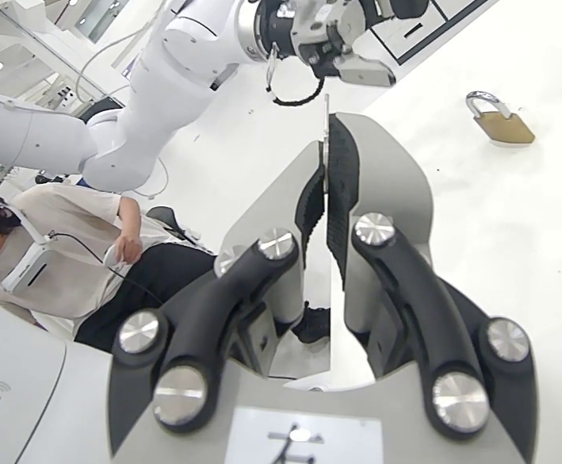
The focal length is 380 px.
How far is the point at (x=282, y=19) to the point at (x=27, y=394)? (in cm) 40.9
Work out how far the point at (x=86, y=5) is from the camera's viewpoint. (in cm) 499.5
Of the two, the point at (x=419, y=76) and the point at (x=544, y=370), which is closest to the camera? point at (x=544, y=370)
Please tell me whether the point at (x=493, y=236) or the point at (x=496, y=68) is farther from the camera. point at (x=496, y=68)
